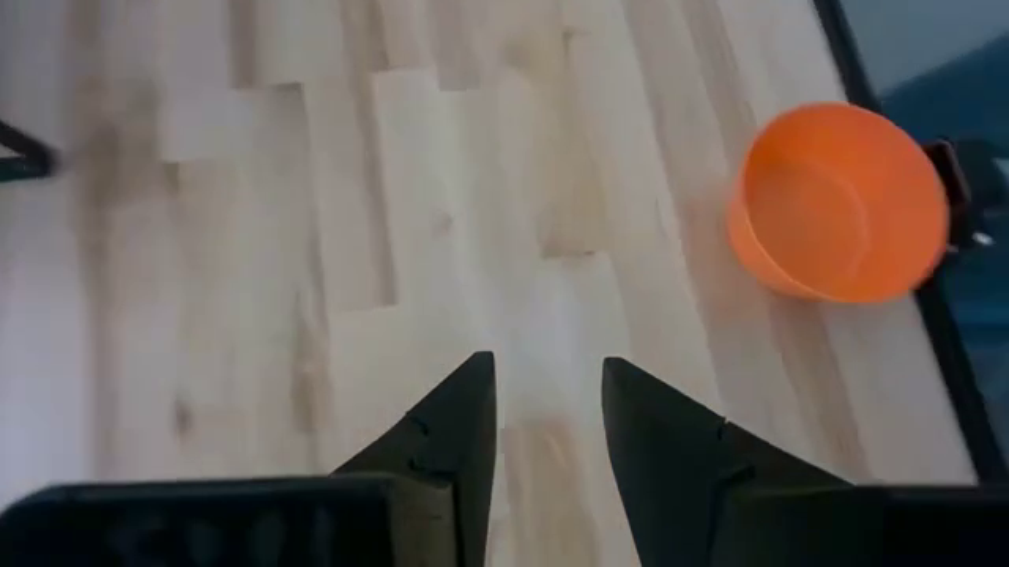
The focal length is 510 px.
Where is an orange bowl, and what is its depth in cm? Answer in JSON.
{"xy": [839, 210], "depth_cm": 32.4}
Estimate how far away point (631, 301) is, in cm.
30.8
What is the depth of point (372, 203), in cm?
31.2
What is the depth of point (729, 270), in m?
0.32
